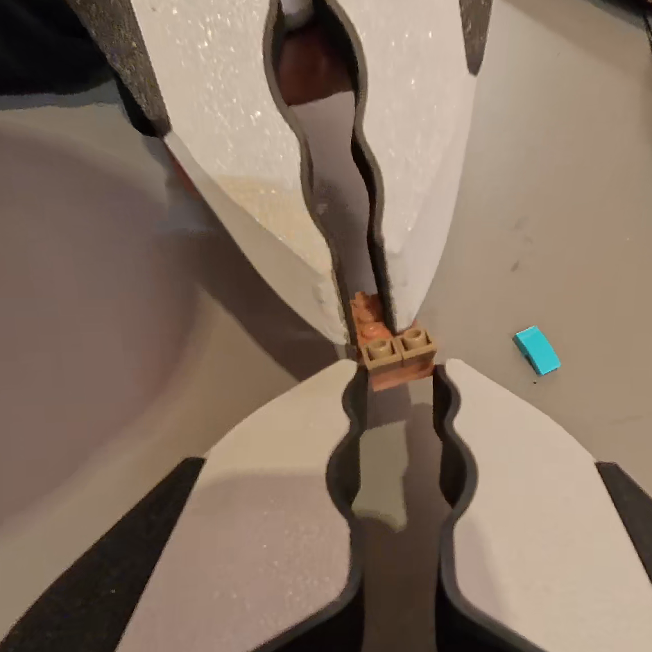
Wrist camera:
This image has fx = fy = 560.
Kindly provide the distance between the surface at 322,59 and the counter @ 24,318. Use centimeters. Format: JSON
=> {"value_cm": 13.3}
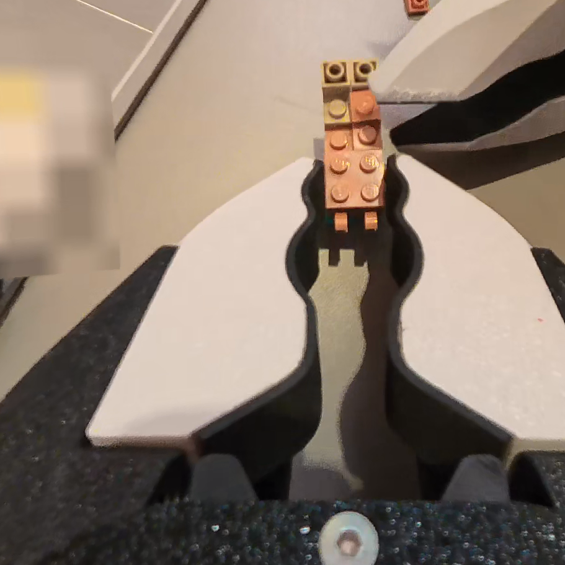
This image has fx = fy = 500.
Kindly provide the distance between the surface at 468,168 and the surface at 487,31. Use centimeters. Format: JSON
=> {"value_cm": 6.9}
